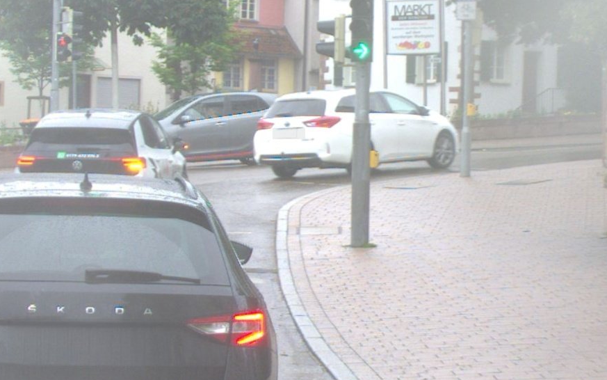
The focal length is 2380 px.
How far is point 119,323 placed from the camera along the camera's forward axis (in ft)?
32.1

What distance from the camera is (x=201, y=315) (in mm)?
9774

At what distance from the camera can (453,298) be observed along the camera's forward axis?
22.3 metres

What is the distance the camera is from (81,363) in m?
9.75

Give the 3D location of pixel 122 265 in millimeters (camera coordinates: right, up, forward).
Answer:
(-749, -311, 9868)

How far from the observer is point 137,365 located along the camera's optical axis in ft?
32.1

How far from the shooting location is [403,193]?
35.0 meters

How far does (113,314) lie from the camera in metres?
9.76

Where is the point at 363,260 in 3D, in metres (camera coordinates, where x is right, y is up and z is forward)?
(0.68, -0.79, 26.95)

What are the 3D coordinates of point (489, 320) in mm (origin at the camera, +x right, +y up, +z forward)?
(1595, -1110, 20388)

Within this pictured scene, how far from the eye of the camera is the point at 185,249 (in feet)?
32.2

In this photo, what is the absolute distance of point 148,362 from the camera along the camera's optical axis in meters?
9.76
